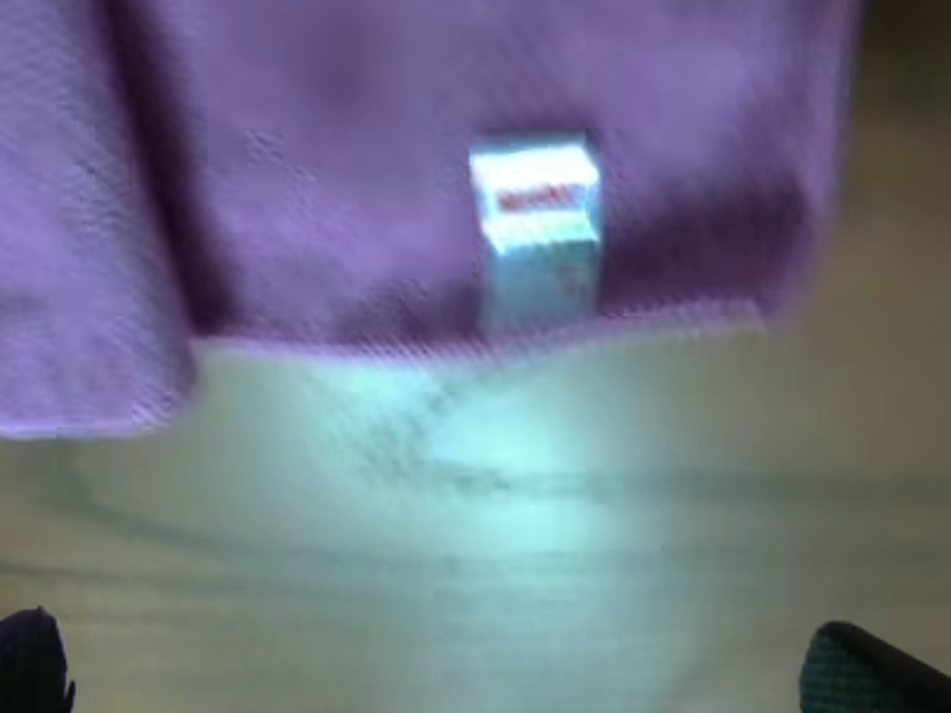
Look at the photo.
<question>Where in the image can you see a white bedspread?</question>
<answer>I'd need a view that shows the white bedspread, and this one doesn't.</answer>
